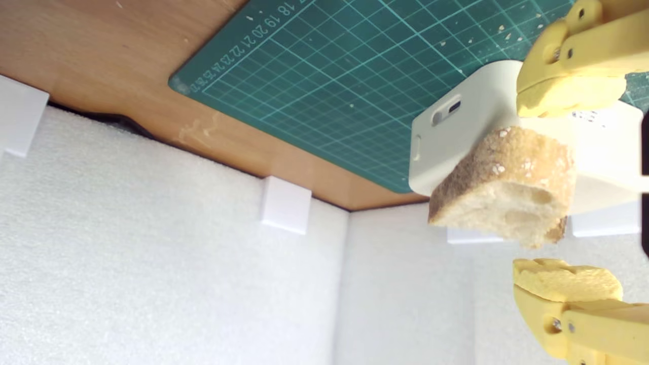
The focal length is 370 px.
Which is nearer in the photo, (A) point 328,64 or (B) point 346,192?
(A) point 328,64

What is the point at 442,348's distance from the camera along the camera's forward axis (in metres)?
0.453

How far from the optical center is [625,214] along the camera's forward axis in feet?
1.121

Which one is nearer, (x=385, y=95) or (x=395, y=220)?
(x=385, y=95)

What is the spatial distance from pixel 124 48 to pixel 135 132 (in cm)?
14.6

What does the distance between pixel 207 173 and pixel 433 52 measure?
0.319 m

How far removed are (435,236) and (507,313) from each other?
125 millimetres

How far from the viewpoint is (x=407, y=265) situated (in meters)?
0.520

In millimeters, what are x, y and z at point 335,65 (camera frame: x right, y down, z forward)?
(16, -89, 274)

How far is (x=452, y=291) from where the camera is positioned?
46.5 centimetres

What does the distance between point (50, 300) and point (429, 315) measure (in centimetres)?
41.6

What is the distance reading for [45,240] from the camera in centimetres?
35.7

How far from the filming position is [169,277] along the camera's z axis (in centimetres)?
42.5

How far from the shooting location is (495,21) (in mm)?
216

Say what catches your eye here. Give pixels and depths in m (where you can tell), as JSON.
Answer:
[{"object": "block", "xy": [456, 126], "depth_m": 0.270}, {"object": "bread", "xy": [507, 188]}]

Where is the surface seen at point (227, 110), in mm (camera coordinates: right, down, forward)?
(-82, -74, 359)

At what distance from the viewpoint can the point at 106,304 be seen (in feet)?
1.249

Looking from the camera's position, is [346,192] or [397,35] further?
[346,192]
